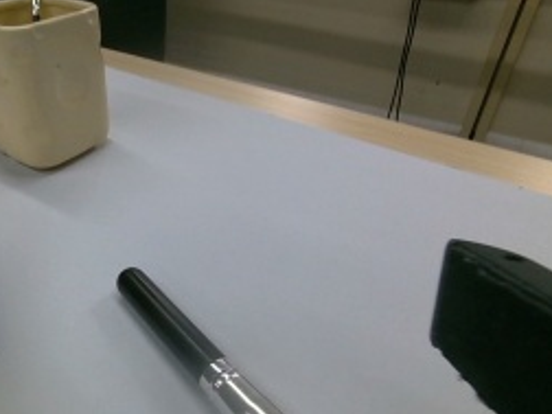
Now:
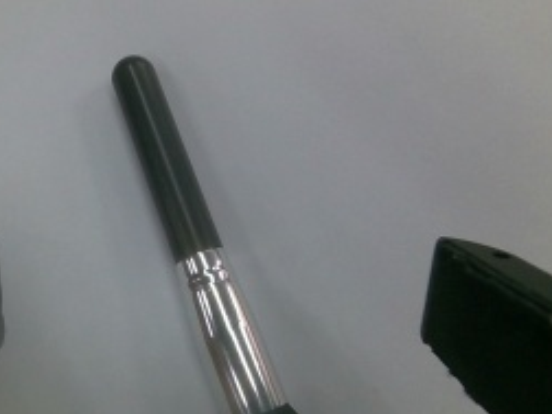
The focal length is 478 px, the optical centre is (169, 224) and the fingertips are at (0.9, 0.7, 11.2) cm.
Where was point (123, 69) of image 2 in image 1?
[123, 276]
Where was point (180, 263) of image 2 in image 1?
[201, 378]
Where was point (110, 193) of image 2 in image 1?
[129, 358]
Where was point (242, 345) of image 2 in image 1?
[266, 412]
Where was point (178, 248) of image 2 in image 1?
[196, 366]
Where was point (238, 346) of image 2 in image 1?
[263, 413]
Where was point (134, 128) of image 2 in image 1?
[141, 307]
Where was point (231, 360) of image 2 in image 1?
out of view
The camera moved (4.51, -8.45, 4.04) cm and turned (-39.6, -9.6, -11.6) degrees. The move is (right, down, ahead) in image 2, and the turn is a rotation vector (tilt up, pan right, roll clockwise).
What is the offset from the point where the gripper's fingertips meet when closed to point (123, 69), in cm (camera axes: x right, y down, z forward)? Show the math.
Same point in image 1: (123, 276)
Lens distortion: small
Without the rotation = (123, 276) rotated by (39.6, 9.6, 11.6) degrees = (233, -93)
Disparity in y = -93 - 69 = -162 px
Pixels from centre = -93 - 224 = -317 px
Depth = (focal length * move down - pixels from centre * move ahead) / disparity = (478 * (-8.45) - (-317) * 4.04) / (-162) = (-4039.1 - (-1280.68)) / (-162) = -2758.42 / (-162) = 17.0 cm
Right of the camera = (x - centre x) * depth / focal length = (123 - 169) * 17.0 / 478 = -1.6 cm
Down from the camera = (y - centre y) * depth / focal length = (69 - 224) * 17.0 / 478 = -5.5 cm
Offset = (right, down, depth) - fingertips = (-1.6, -5.5, 17.0) - (0.9, 0.7, 11.2) = (-2.5, -6.2, 5.8) cm
Between the fingers? no
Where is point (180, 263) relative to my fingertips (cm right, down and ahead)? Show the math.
Same point in image 1: (201, 378)
Lens distortion: small
Without the rotation = (201, 378) rotated by (39.6, 9.6, 11.6) degrees = (290, 47)
Disparity in y = 47 - 263 = -216 px
Pixels from centre = 47 - 224 = -177 px
Depth = (focal length * move down - pixels from centre * move ahead) / disparity = (478 * (-8.45) - (-177) * 4.04) / (-216) = (-4039.1 - (-715.08)) / (-216) = -3324.02 / (-216) = 15.4 cm
Right of the camera = (x - centre x) * depth / focal length = (180 - 169) * 15.4 / 478 = 0.4 cm
Down from the camera = (y - centre y) * depth / focal length = (263 - 224) * 15.4 / 478 = 1.3 cm
Offset = (right, down, depth) - fingertips = (0.4, 1.3, 15.4) - (0.9, 0.7, 11.2) = (-0.5, 0.6, 4.2) cm
Between the fingers? no
